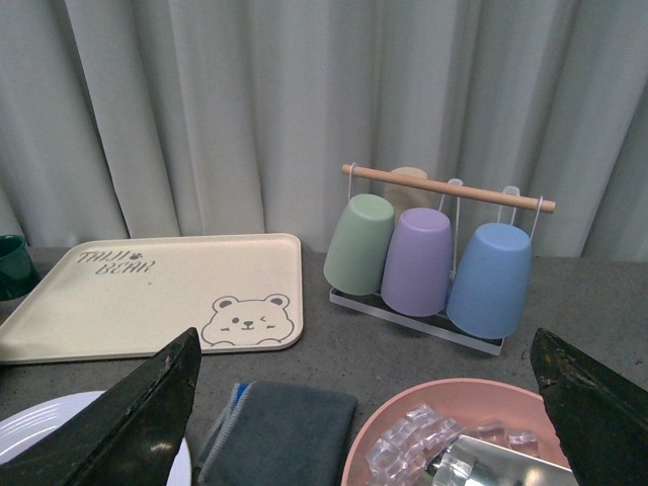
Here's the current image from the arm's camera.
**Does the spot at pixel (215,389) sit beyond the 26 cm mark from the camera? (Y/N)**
Y

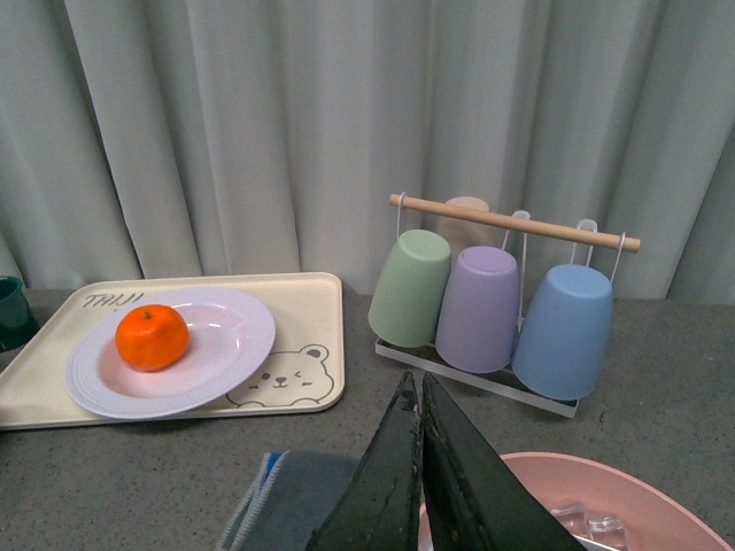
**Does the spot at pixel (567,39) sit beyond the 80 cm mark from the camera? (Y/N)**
N

